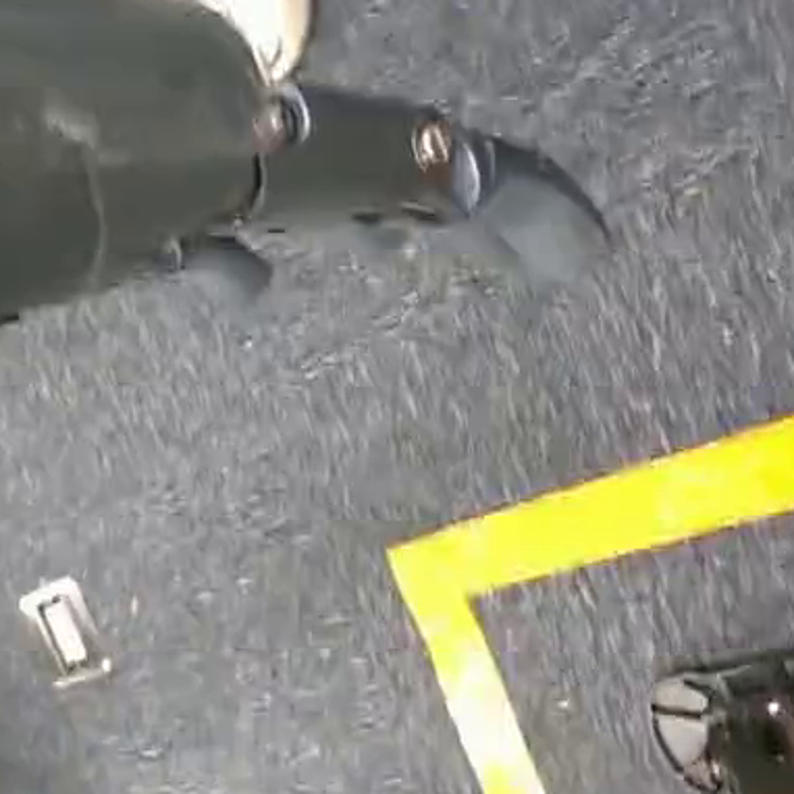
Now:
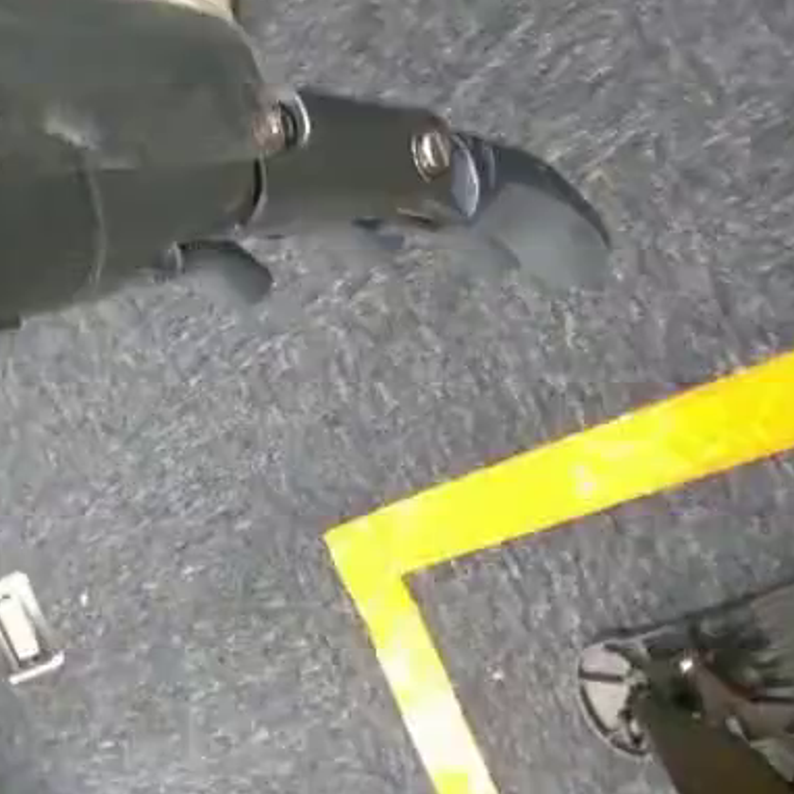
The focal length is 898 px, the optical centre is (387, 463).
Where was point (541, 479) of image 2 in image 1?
[620, 504]
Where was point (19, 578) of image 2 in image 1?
[69, 582]
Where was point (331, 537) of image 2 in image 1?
[394, 554]
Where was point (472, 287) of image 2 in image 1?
[555, 305]
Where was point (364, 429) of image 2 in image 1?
[434, 446]
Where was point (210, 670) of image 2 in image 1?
[263, 683]
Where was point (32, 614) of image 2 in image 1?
[80, 618]
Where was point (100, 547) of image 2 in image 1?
[153, 554]
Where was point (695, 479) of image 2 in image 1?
[786, 511]
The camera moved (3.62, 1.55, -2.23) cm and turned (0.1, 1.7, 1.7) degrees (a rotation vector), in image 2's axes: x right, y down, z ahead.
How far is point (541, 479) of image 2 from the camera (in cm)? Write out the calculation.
Same point in image 1: (620, 504)
Lens distortion: small
Corrected for the turn = (620, 504) rotated by (-0.1, -1.7, -1.7) degrees = (593, 499)
Parallax in x = 593 - 541 = 52 px
Pixels from centre = 593 - 387 = 206 px
Depth = (focal length × move right - pixels from centre × move ahead) / parallax = (898 × 3.62 - 206 × (-2.23)) / 52 = (3250.76 - (-459.38)) / 52 = 3710.14 / 52 = 71.3 cm
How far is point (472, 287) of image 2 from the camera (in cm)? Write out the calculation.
Same point in image 1: (555, 305)
Lens distortion: small
Corrected for the turn = (555, 305) rotated by (-0.1, -1.7, -1.7) degrees = (523, 303)
Parallax in x = 523 - 472 = 51 px
Pixels from centre = 523 - 387 = 136 px
Depth = (focal length × move right - pixels from centre × move ahead) / parallax = (898 × 3.62 - 136 × (-2.23)) / 51 = (3250.76 - (-303.28)) / 51 = 3554.04 / 51 = 69.7 cm
